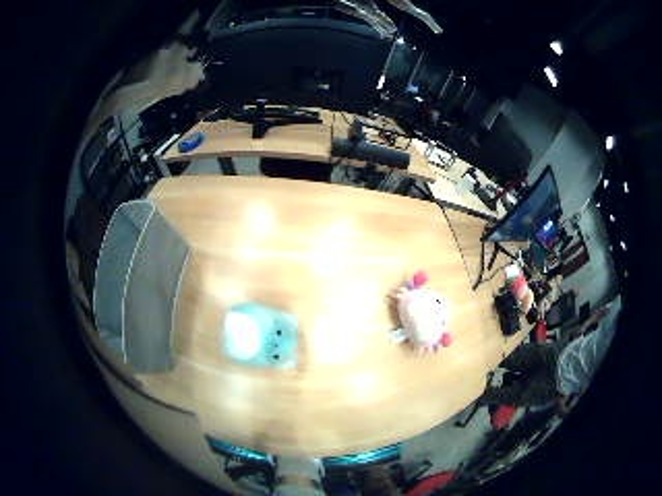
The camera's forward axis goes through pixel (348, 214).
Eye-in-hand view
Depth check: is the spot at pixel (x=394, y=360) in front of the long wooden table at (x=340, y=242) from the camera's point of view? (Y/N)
Y
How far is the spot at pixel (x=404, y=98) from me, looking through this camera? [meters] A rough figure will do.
1.87 m
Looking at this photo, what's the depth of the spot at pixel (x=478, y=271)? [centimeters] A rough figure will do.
49 cm
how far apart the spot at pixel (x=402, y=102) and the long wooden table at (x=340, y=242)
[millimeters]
2682 mm
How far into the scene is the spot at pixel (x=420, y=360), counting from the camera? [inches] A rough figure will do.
10 in
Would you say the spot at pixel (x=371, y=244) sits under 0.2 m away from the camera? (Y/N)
N
